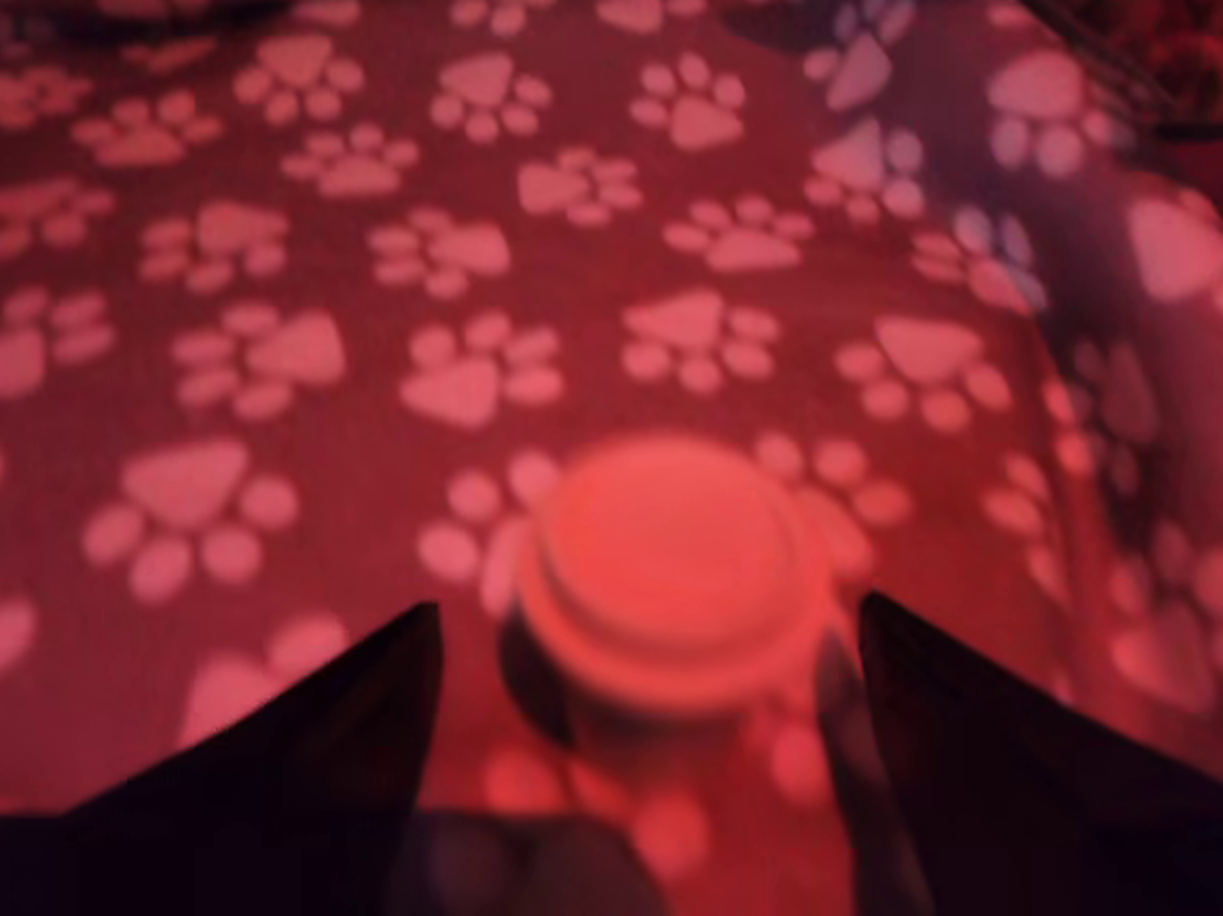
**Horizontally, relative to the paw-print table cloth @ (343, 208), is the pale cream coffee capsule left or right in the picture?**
right

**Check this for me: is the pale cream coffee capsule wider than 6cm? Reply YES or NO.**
NO

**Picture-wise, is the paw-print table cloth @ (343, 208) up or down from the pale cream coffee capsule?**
up

